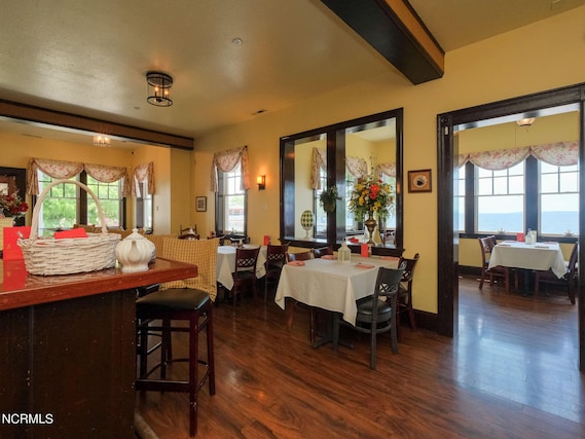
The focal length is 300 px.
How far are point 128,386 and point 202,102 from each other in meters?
4.31

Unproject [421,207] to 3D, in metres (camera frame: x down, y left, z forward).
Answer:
(-0.14, -1.47, 3.46)

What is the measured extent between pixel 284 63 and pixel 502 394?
12.2 feet

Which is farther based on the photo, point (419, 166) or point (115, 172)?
point (115, 172)

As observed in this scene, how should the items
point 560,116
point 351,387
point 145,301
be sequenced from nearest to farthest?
point 145,301, point 351,387, point 560,116

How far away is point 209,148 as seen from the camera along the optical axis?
6508 millimetres

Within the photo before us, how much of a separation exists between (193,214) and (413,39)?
5772 mm

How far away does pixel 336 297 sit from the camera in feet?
8.89

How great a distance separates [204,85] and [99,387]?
3846mm

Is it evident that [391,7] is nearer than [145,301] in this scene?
No

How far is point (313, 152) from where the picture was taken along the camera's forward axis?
607cm

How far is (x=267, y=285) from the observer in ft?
15.6

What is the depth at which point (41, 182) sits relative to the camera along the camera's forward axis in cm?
706

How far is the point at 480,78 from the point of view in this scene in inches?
120

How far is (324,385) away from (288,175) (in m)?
3.43

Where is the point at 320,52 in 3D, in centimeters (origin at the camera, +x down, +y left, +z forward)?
(-182, -30, 330)

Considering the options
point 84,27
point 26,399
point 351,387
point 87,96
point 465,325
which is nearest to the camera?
point 26,399

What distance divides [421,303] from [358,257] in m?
0.87

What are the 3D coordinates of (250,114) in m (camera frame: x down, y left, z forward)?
(-1.86, 0.75, 5.33)

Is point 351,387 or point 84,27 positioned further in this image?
point 84,27

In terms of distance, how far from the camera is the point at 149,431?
5.77 ft

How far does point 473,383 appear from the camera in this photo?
228 centimetres

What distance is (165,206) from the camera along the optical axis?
702 centimetres
